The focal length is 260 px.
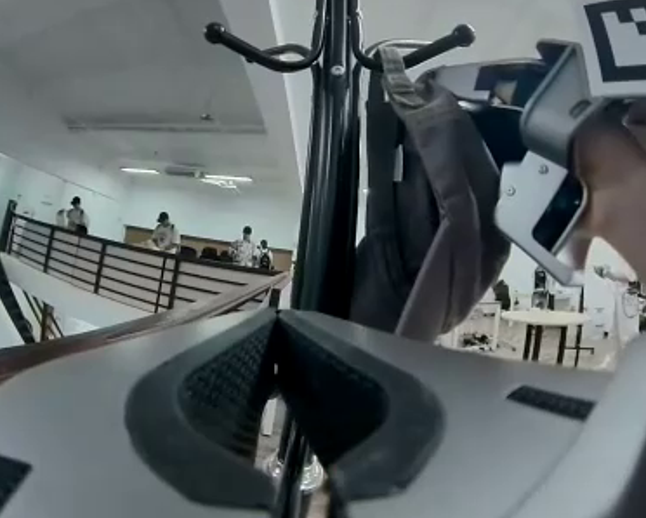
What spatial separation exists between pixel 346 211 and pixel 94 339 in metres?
0.447

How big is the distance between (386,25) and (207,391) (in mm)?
3092

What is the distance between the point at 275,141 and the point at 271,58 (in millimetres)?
2066

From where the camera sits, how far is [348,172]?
214 millimetres

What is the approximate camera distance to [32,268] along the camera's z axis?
3000 millimetres

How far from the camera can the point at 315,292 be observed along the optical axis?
21.2cm

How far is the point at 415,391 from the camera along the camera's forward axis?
0.065 metres

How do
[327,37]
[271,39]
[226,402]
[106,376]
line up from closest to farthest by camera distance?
[106,376], [226,402], [327,37], [271,39]

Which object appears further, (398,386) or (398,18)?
(398,18)

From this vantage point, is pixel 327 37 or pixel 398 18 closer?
pixel 327 37

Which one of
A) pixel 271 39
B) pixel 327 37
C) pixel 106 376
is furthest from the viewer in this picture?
pixel 271 39

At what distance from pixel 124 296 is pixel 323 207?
4.218 m

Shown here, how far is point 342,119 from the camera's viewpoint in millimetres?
207

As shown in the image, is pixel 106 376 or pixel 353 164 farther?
pixel 353 164

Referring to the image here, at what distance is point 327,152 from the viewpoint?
0.207 m

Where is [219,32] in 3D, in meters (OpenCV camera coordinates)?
(-0.089, -0.204, 0.167)

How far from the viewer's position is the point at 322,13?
0.672ft

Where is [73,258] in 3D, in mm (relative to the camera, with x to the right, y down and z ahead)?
(-3861, 248, 3109)

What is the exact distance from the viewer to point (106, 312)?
3.169 meters

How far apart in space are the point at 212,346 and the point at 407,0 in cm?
295.1

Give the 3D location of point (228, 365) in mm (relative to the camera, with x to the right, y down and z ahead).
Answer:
(-29, 36, 83)

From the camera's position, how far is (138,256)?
3.255 meters

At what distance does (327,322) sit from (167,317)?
0.605 m
